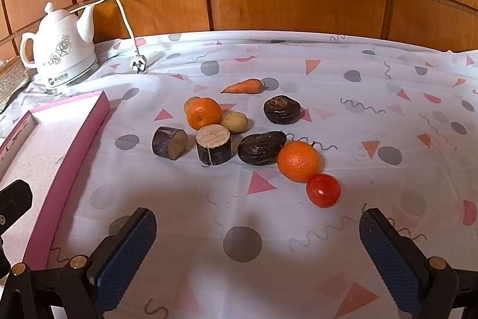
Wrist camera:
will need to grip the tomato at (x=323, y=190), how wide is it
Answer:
31 millimetres.
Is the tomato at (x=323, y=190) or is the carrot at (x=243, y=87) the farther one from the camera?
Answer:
The carrot.
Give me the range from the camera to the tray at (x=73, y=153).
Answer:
224 millimetres.
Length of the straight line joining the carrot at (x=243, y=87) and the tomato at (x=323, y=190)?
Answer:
201 millimetres.
